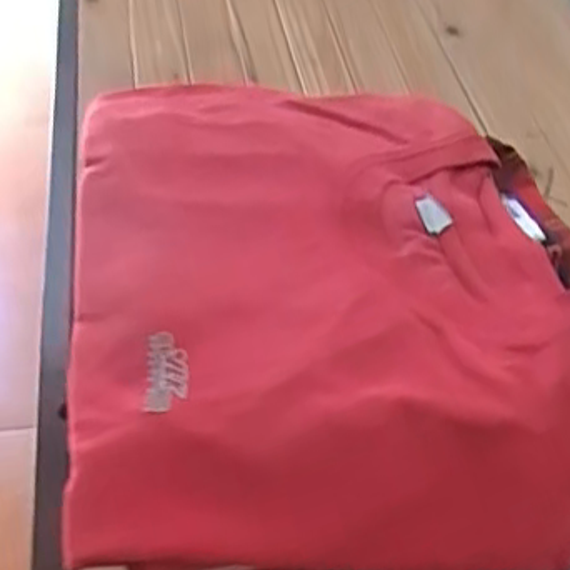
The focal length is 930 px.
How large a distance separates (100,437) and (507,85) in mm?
603

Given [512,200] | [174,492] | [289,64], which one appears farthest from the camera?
[289,64]

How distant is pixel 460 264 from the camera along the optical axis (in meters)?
0.461

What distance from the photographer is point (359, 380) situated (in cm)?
38.7

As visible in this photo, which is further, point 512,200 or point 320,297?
point 512,200

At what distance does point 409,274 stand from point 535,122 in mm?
417

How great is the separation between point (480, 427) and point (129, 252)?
7.71 inches

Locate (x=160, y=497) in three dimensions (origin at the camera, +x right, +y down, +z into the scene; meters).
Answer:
(-0.046, 0.080, 0.352)

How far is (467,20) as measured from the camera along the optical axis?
36.50 inches

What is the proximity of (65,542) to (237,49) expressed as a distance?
81.6 centimetres

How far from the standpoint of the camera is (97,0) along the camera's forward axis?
1024 millimetres

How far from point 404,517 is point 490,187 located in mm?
240

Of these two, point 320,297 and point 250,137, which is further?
point 250,137

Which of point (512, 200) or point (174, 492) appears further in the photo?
point (512, 200)

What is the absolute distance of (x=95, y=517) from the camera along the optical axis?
349 mm

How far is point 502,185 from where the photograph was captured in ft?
1.801

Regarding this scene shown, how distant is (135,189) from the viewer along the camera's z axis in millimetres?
489

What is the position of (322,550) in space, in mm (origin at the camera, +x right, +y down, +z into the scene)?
(14, 102, 355)

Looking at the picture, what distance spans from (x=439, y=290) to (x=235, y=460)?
14.0 cm

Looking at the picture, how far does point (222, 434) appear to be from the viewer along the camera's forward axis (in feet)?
1.200

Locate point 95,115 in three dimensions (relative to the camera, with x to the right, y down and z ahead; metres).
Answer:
(-0.116, -0.104, 0.584)

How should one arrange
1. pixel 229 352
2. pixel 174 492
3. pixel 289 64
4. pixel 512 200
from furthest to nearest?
pixel 289 64 > pixel 512 200 > pixel 229 352 > pixel 174 492

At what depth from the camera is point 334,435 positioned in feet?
1.205
